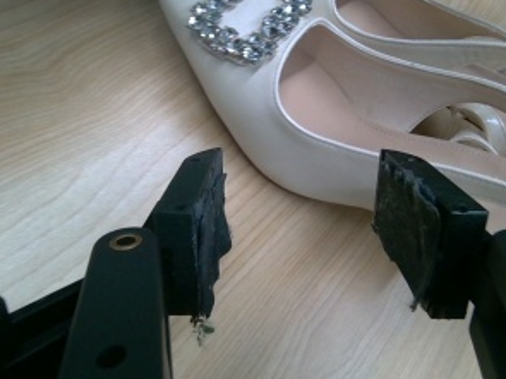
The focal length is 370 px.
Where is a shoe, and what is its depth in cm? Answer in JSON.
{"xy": [328, 103], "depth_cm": 20.4}
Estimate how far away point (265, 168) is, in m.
0.178
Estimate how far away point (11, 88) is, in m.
0.154
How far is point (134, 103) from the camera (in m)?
0.174
